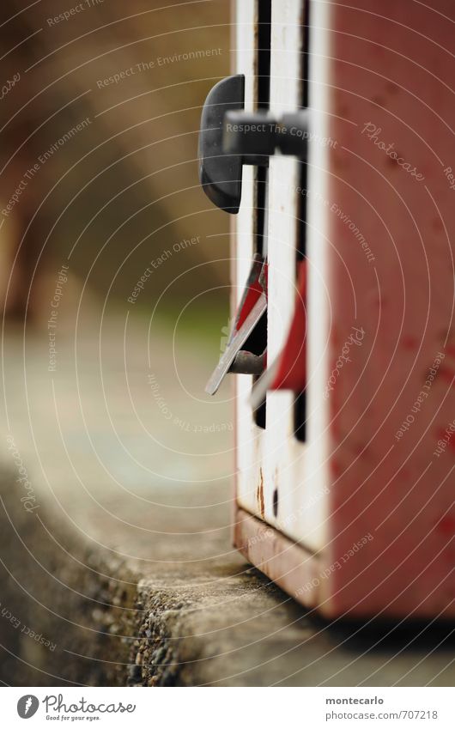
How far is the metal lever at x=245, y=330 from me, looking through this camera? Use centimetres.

29.4 cm from the camera.

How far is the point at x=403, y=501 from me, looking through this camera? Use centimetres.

26.5 cm from the camera.

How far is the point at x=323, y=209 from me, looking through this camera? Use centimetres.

26.2 cm from the camera.

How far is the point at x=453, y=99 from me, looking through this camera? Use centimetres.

26.3 cm from the camera.

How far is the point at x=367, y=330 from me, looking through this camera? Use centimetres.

26.3 cm from the camera.

